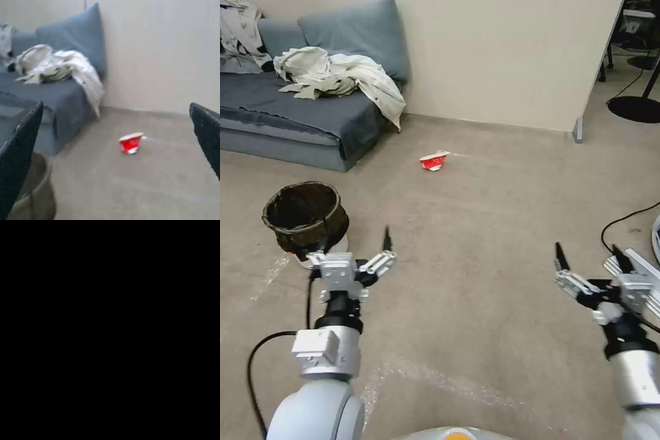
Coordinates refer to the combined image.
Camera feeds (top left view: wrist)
> Quick check: width of the red cup at [131, 143]?
A: 12 cm
B: 7 cm
A
> If I'm looking through this camera, how far away is the red cup at [131, 143]?
A: 221 cm
B: 107 cm
B
> Can you tell how far the can at [38, 193] is from the camera?
A: 49 cm
B: 21 cm
C: 32 cm
D: 75 cm
A
